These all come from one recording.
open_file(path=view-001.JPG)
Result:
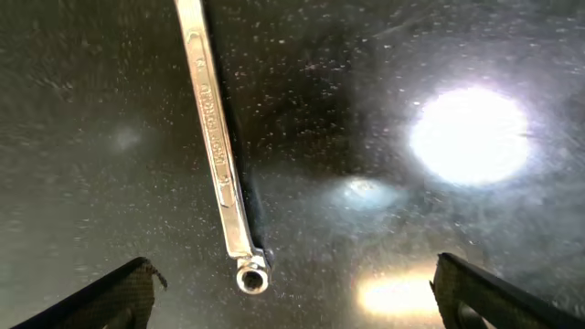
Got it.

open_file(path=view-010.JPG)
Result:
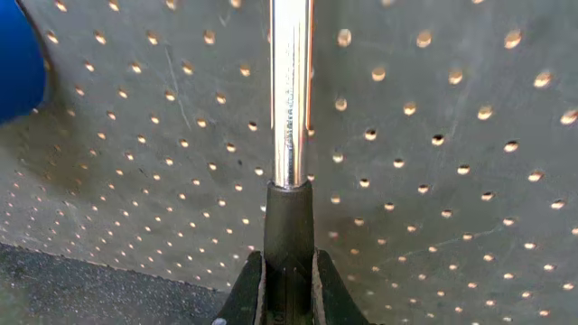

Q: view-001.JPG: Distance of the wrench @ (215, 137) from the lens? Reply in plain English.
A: It's 5.6 inches away.
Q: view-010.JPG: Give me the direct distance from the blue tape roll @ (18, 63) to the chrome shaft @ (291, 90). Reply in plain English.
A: Close to 5.9 inches.
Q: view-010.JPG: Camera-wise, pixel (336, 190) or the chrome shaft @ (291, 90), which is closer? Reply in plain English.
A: The chrome shaft @ (291, 90).
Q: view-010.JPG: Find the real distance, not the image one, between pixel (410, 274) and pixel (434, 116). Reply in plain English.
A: The distance is about 4.2 inches.
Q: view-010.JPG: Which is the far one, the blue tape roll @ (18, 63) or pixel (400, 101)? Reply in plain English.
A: The blue tape roll @ (18, 63) lies farther out.
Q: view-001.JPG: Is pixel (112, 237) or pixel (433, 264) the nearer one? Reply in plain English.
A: The closer one is pixel (433, 264).
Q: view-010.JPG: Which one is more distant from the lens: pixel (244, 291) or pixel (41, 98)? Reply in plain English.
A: Pixel (41, 98) is more distant.
